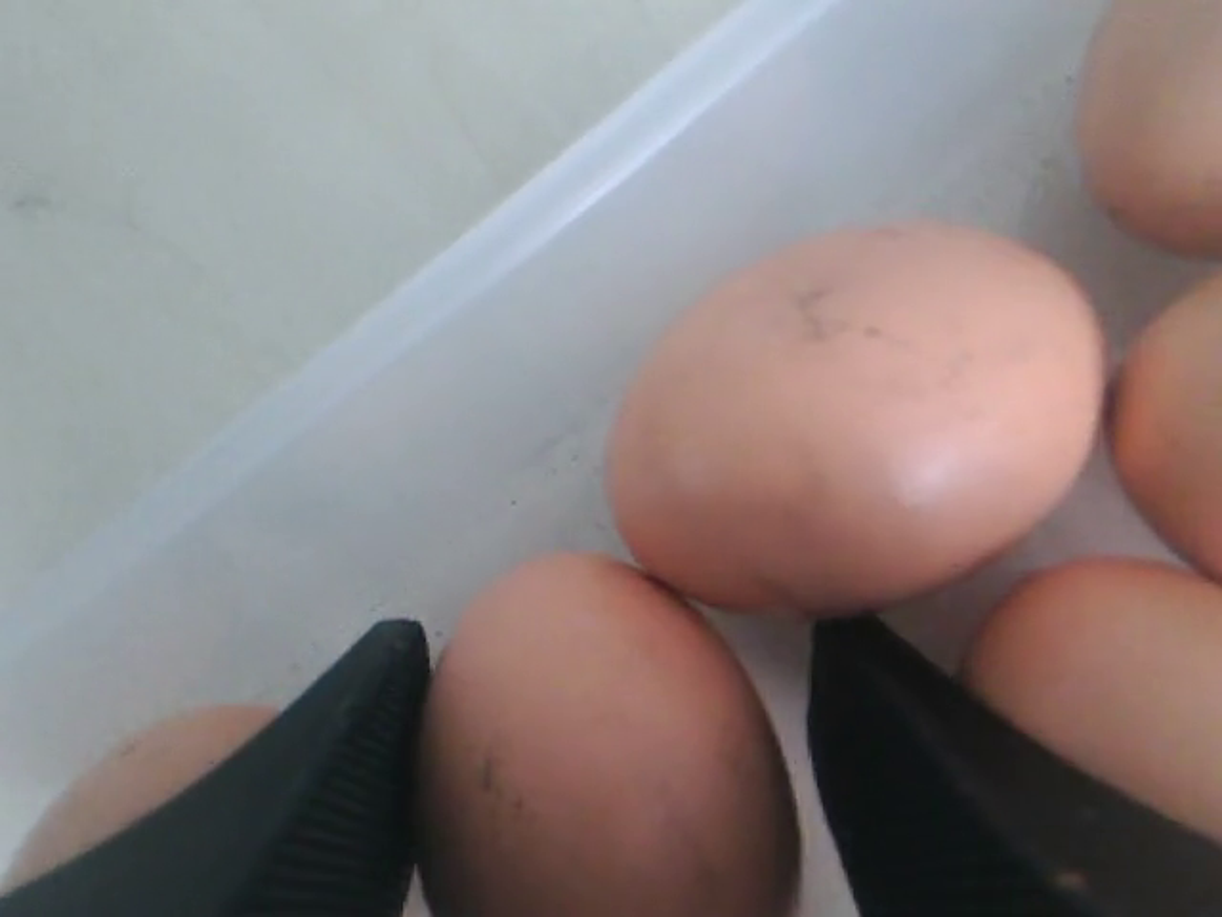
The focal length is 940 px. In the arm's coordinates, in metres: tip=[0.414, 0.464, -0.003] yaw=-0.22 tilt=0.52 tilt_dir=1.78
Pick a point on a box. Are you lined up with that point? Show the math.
Box: at (430, 453)
Spot straight below the gripper: (620, 688)
Offset right in the picture ~ -0.036 m
Offset up in the picture ~ 0.031 m
Picture right, in the arm's axes = (cos(yaw), sin(yaw)) = (cos(-0.22), sin(-0.22)) = (0.976, -0.218)
Picture up, in the arm's axes = (-sin(yaw), cos(yaw)) = (0.218, 0.976)
Move = offset right * picture right + offset up * picture up = -0.036 * (0.976, -0.218) + 0.031 * (0.218, 0.976) = (-0.028, 0.038) m
New position = tip + move = (0.414, 0.464) + (-0.028, 0.038) = (0.386, 0.502) m
Distance to move = sqrt((-0.028)**2 + 0.038**2) = 0.047 m
Lined up (within 0.02 m)? 0.047 >= 0.02, so no
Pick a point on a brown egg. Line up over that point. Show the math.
Brown egg: at (604, 774)
Spot straight below the gripper: (620, 688)
Offset right in the picture ~ 0.006 m
Offset up in the picture ~ -0.003 m
Picture right, in the arm's axes = (cos(yaw), sin(yaw)) = (cos(-0.22), sin(-0.22)) = (0.976, -0.218)
Picture up, in the arm's axes = (-sin(yaw), cos(yaw)) = (0.218, 0.976)
Move = offset right * picture right + offset up * picture up = 0.006 * (0.976, -0.218) + (-0.003) * (0.218, 0.976) = (0.005, -0.004) m
New position = tip + move = (0.414, 0.464) + (0.005, -0.004) = (0.419, 0.460) m
Distance to move = sqrt(0.005**2 + (-0.004)**2) = 0.006 m
Lined up before moving (within 0.02 m)? 0.006 < 0.02, so yes
